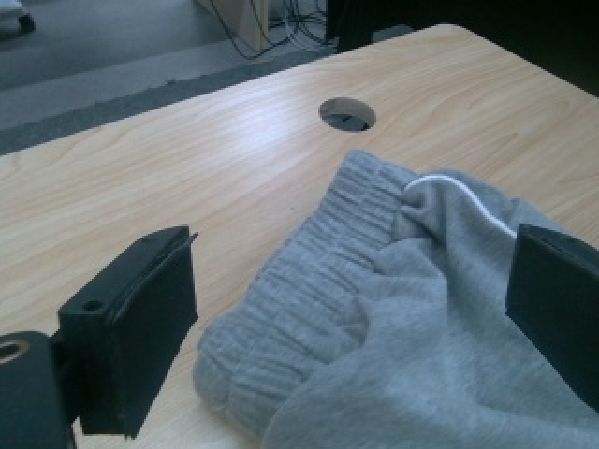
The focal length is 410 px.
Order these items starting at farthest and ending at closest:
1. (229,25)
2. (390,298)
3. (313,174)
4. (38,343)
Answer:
(229,25) → (313,174) → (390,298) → (38,343)

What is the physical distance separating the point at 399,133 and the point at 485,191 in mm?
159

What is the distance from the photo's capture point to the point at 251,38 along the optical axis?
1542mm

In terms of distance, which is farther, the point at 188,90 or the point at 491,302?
the point at 188,90

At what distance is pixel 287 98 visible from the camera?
354mm

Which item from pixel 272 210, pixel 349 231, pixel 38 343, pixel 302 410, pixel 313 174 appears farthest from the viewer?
pixel 313 174

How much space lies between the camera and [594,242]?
0.275 m

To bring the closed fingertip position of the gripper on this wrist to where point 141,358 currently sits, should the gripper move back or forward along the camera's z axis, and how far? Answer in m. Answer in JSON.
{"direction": "back", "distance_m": 0.043}

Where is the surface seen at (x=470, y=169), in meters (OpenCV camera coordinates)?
(0.134, -0.043, 0.314)

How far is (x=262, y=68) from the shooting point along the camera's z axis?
1485 mm

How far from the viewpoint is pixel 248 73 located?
1.453 m

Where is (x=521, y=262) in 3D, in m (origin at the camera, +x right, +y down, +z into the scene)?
(0.048, 0.008, 0.086)

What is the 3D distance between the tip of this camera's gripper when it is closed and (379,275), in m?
0.081

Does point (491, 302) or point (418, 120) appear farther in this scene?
point (418, 120)

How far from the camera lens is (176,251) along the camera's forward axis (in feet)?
0.273

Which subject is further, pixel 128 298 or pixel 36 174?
pixel 36 174

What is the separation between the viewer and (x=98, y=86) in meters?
1.335

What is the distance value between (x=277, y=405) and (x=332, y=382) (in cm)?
2.5

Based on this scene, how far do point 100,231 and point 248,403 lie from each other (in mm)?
151

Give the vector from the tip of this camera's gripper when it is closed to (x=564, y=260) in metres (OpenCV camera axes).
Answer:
(0.038, 0.000, -0.039)

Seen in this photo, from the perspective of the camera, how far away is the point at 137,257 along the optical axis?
7.8cm

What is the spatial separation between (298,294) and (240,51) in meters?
1.550

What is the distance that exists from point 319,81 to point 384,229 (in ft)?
0.713

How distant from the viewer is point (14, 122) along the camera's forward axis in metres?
1.192

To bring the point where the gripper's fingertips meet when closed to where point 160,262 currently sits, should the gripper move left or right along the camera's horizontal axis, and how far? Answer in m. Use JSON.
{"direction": "left", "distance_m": 0.039}

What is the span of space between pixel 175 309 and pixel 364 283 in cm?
12.0

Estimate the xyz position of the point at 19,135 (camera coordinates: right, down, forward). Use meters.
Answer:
(-0.790, -0.251, 1.155)
